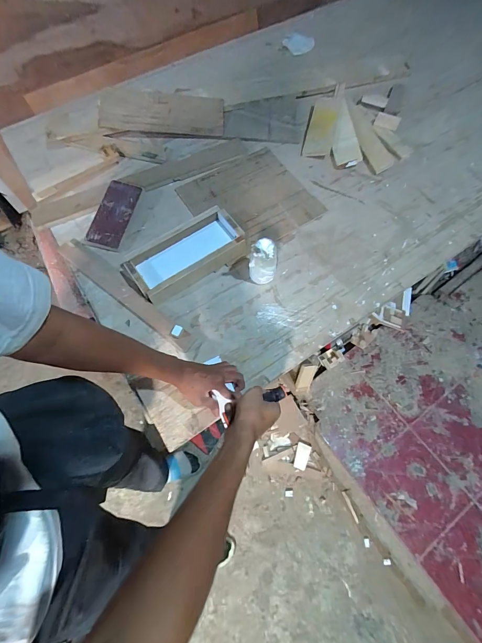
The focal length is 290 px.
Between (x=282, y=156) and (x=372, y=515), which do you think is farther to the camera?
(x=372, y=515)

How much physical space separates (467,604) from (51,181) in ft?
5.768

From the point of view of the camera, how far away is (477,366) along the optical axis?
1.195 m

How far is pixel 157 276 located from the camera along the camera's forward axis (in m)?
0.736

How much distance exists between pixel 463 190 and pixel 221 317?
0.771m

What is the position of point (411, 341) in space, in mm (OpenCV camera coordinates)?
(733, 87, 1253)

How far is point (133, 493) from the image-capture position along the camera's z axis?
1156 millimetres

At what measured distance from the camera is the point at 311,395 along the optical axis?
117.3 centimetres

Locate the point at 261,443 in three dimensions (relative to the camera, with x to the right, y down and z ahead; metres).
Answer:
(0.086, 0.510, 1.216)

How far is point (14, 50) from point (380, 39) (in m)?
1.321

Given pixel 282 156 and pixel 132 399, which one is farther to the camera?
pixel 132 399

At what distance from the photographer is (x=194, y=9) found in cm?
133.0

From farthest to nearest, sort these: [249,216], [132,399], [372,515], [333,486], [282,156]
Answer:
1. [132,399]
2. [333,486]
3. [372,515]
4. [282,156]
5. [249,216]

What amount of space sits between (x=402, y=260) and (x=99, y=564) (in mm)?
879

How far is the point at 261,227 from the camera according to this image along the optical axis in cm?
77.5

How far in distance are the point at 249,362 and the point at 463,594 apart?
1047 millimetres

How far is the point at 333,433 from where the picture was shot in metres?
1.121

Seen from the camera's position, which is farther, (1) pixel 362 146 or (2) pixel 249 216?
(1) pixel 362 146

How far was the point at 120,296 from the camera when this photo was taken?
69.7 cm

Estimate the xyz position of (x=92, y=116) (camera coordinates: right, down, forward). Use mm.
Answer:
(-440, -608, 866)

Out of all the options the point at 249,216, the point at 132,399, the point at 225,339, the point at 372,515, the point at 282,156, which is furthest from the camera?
the point at 132,399

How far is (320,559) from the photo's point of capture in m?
1.050

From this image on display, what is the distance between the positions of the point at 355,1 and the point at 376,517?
1877mm
